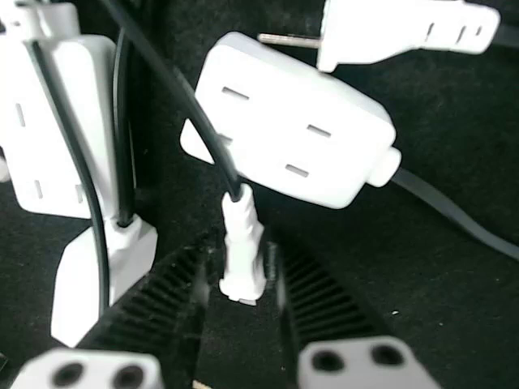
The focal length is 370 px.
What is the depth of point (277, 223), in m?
0.136
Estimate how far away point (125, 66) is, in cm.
10.5
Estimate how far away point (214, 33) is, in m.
0.103
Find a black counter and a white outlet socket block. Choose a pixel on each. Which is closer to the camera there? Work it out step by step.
Black counter: at (454, 323), depth ≈ 15.4 cm
White outlet socket block: at (295, 151), depth ≈ 10.1 cm
Compare the depths: 10.1 < 15.4
Answer: white outlet socket block
